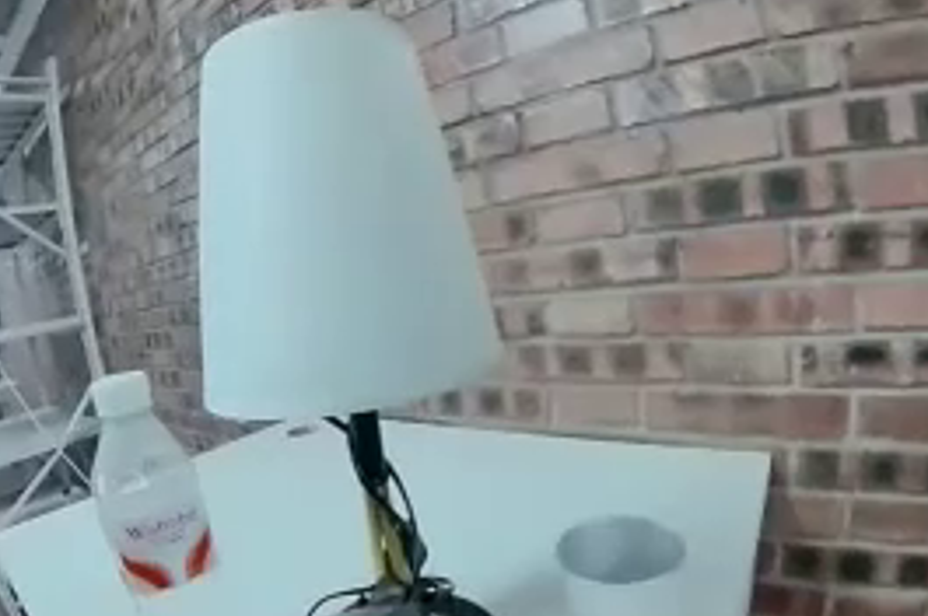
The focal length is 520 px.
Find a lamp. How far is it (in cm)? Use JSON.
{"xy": [323, 222], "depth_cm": 20.7}
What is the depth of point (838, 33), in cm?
38.7
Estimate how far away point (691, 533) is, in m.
0.423
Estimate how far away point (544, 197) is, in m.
0.640
